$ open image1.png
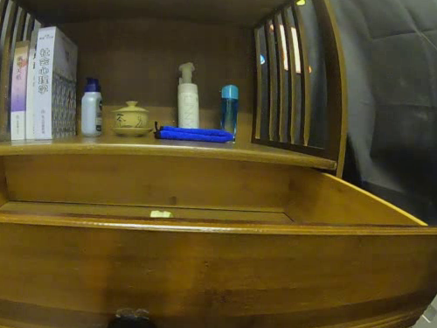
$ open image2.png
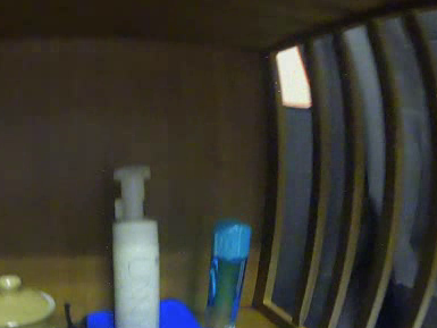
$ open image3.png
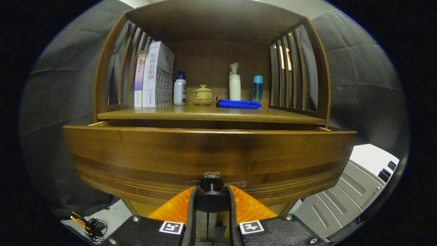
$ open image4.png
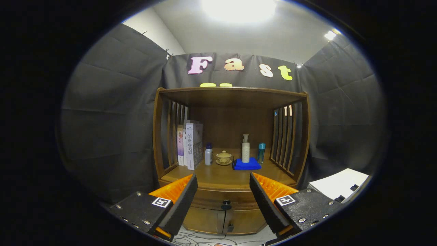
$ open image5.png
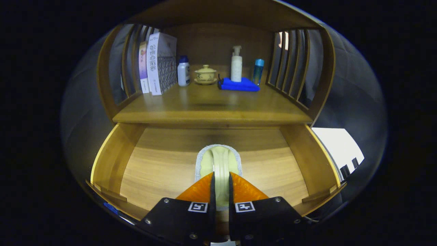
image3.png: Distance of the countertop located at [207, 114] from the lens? 0.231 m
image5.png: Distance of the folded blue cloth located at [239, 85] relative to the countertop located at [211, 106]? 0.168 m
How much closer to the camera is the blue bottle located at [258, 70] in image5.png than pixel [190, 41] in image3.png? 0.140 m
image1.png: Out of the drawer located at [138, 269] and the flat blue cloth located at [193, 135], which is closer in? the drawer
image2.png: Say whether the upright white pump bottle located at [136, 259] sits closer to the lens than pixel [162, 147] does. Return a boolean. true
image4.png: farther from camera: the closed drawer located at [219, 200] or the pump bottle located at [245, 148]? the pump bottle
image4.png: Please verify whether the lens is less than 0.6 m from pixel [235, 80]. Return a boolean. false
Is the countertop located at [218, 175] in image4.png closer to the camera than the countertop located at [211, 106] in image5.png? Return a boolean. false
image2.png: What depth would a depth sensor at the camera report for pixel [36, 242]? 0.344 m
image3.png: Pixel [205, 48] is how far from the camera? 0.518 m
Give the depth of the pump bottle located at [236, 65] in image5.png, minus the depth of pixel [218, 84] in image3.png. -0.197 m
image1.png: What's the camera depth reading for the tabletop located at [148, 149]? 0.331 m
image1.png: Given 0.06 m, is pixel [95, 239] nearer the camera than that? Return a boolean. false
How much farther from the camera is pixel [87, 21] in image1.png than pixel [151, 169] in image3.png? 0.445 m
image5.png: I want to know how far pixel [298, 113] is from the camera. 0.256 m
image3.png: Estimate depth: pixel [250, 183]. 0.157 m
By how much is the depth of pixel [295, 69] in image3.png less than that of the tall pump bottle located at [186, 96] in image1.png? 0.246 m
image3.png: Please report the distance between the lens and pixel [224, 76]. 0.549 m
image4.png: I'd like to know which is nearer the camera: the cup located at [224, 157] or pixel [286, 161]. pixel [286, 161]
